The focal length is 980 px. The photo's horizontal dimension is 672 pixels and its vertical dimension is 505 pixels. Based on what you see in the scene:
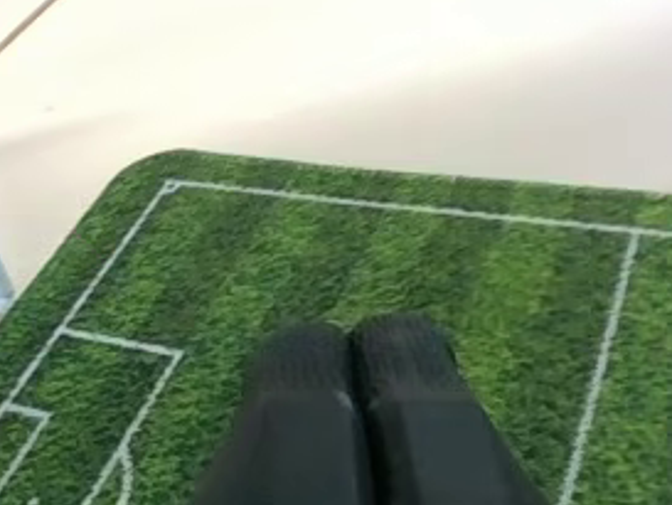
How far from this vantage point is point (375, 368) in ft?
0.28

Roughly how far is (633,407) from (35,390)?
0.12 metres

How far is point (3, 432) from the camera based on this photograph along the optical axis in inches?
7.41

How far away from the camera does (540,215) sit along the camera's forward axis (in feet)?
0.69

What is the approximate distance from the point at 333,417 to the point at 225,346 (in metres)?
0.12

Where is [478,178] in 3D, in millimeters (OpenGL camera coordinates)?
(32, 16, -225)

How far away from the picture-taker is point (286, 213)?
0.752 ft

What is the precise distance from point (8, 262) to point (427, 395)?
0.17 meters

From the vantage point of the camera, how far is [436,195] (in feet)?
0.73

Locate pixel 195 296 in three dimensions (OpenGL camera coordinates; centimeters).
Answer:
(-3.1, -1.0, -21.1)

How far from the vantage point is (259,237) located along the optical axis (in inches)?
8.78

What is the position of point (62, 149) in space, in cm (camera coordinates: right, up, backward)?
(-7.6, 2.9, -26.9)

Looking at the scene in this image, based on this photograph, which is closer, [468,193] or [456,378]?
[456,378]

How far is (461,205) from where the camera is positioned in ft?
0.72

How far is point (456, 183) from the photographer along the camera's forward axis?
22.5cm

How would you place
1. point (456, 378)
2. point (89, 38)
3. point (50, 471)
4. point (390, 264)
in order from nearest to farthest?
point (456, 378)
point (50, 471)
point (390, 264)
point (89, 38)

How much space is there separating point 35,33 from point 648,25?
0.19m

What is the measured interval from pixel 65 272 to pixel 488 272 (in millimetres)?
96

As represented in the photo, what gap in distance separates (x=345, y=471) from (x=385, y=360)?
0.75 inches

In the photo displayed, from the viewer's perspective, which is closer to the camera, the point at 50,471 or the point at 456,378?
the point at 456,378

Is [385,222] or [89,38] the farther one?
[89,38]

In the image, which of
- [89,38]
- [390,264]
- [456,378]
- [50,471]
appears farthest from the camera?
[89,38]

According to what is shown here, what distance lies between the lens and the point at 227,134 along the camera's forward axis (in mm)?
264
